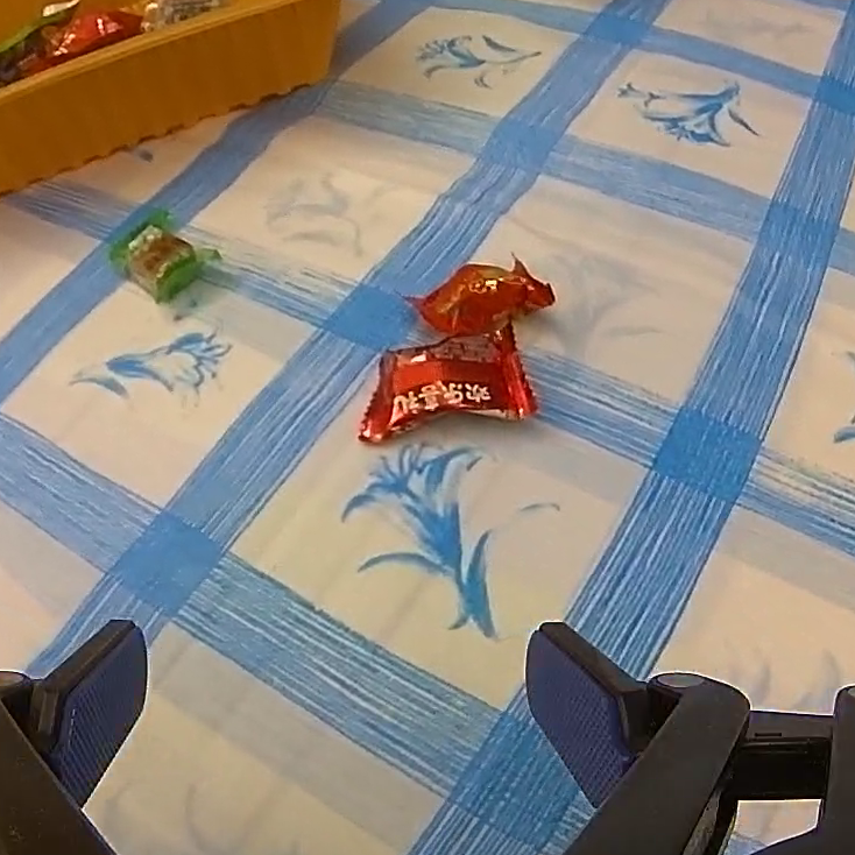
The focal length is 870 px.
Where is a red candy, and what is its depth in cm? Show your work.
Position in the image: (471, 373)
Edge pixels: (369, 402), (523, 369)
Apparent span = √((523 − 369)² + (402 − 369)²) = 157 px
Physical span ≈ 4.9 cm
Distance from the camera = focal length × physical span ÷ apparent span = 870 × 4.9 ÷ 157 = 27.2 cm
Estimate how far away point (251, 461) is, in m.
0.275
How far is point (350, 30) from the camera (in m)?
0.426
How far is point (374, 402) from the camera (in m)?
0.276
